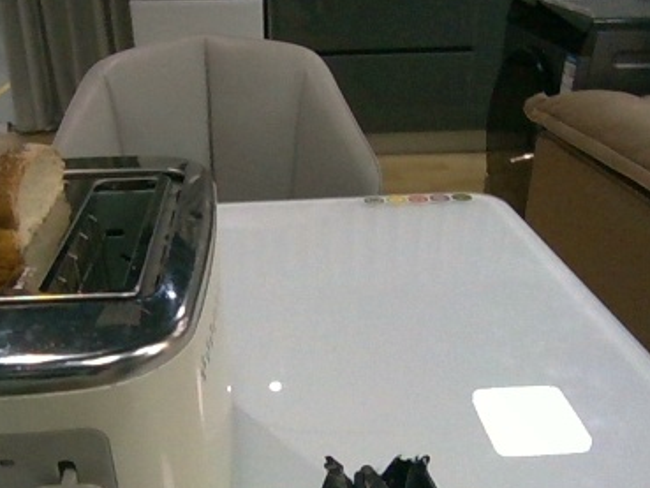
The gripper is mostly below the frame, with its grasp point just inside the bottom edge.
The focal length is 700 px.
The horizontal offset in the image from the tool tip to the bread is 0.125 m to the left.
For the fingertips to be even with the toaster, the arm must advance 0.129 m.
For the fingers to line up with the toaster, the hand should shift 0.093 m to the left.
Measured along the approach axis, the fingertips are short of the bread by 0.241 m.
